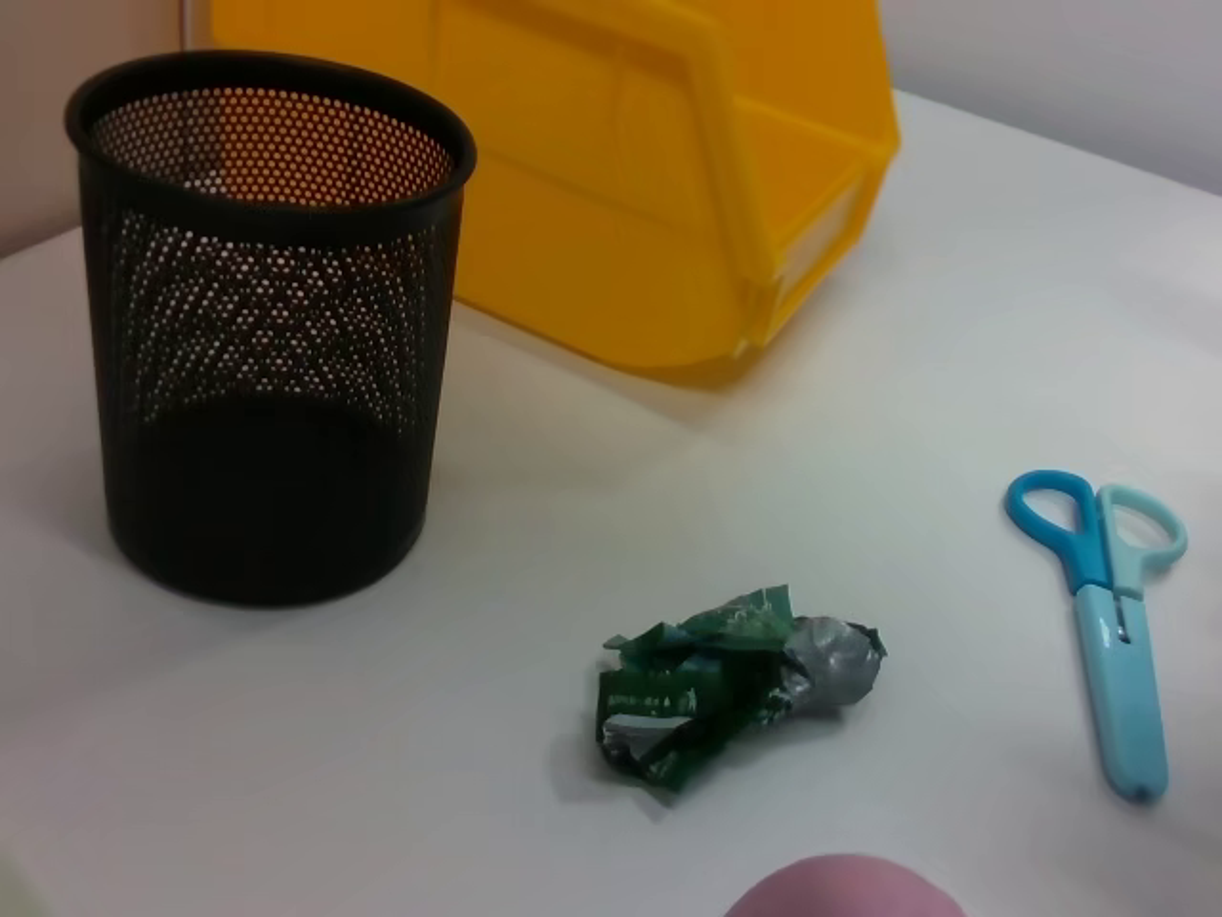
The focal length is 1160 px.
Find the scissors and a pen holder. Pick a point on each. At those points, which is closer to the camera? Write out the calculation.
Scissors: pixel (1112, 612), depth ≈ 32.3 cm
Pen holder: pixel (270, 344), depth ≈ 23.8 cm
Comparison: 23.8 < 32.3
Answer: pen holder
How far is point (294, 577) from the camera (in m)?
0.275
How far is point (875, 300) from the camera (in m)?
0.467
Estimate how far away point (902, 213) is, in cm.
54.7
